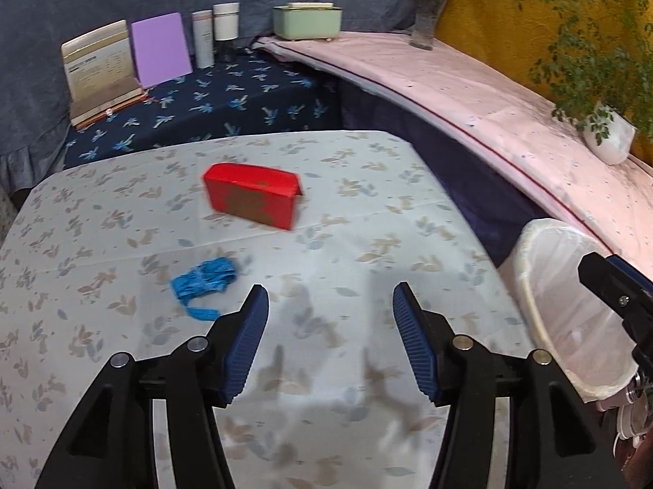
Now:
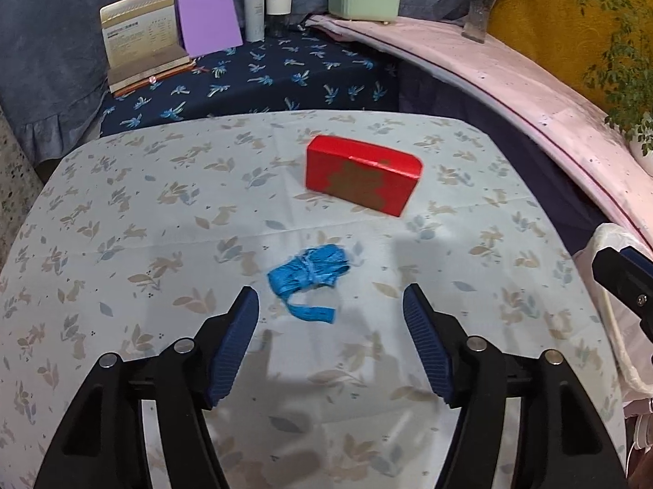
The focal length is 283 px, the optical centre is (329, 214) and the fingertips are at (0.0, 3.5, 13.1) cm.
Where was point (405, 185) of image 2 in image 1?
[284, 202]
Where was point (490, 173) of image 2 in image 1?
[399, 181]
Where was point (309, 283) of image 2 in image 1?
[201, 290]
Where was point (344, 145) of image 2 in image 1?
[231, 172]
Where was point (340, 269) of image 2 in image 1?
[226, 277]
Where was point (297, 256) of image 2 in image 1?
[195, 267]
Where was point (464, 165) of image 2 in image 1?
[370, 176]
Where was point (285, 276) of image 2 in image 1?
[182, 284]
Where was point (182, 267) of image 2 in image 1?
[115, 279]
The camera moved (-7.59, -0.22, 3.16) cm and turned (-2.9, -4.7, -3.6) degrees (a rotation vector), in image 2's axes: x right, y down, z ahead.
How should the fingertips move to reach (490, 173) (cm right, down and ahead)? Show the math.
Match in image 1: (399, 181)
Lens distortion: too large to triangulate
Depth by eye ≈ 29.7 cm
Right of the camera ≈ 19.2 cm
Down from the camera ≈ -5.0 cm
Offset = (right, down, depth) − fingertips = (19.2, -5.0, 29.7) − (0.0, 3.5, 13.1) = (19.2, -8.5, 16.6) cm
Is that point where the fingertips would close? no
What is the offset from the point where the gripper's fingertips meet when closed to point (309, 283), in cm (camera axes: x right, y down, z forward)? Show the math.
Match in image 1: (201, 290)
Lens distortion: too large to triangulate
Depth by eye ≈ 18.6 cm
Right of the camera ≈ -1.3 cm
Down from the camera ≈ 4.7 cm
Offset = (right, down, depth) − fingertips = (-1.3, 4.7, 18.6) − (0.0, 3.5, 13.1) = (-1.3, 1.2, 5.5) cm
Is that point where the fingertips would close? no
